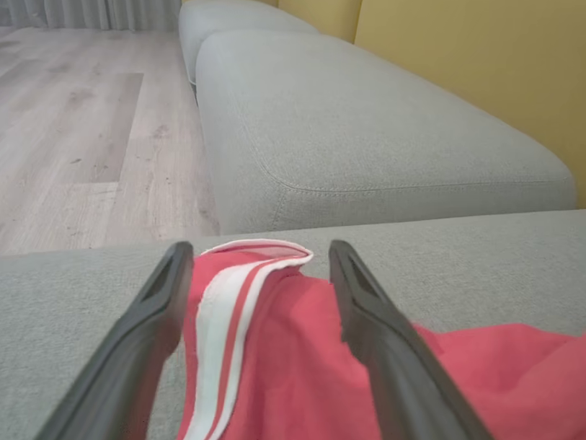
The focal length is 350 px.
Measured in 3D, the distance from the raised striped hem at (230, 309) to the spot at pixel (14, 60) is 257.0 centimeters.
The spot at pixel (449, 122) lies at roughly 62.6 centimeters from the camera.
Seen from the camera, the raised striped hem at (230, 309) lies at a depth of 14.1 centimeters.
